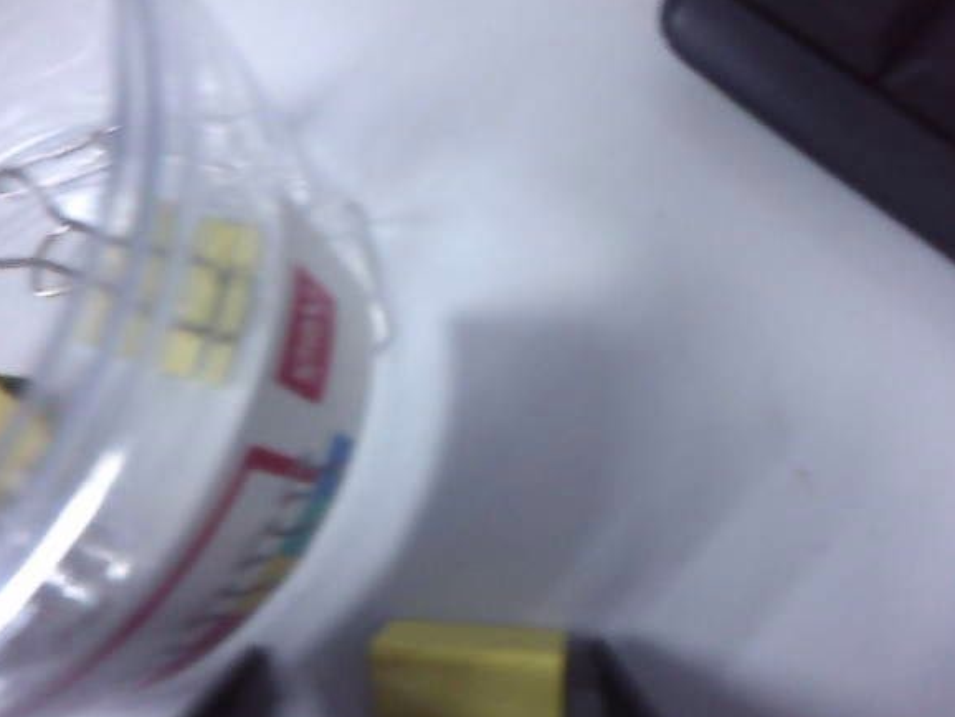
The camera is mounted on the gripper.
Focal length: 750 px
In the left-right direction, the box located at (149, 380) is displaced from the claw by 0.020 metres left.
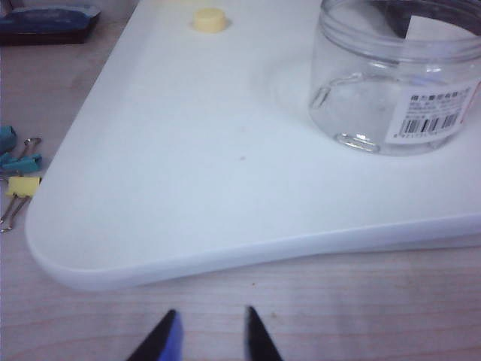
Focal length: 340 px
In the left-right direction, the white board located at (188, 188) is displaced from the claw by 0.026 metres left.
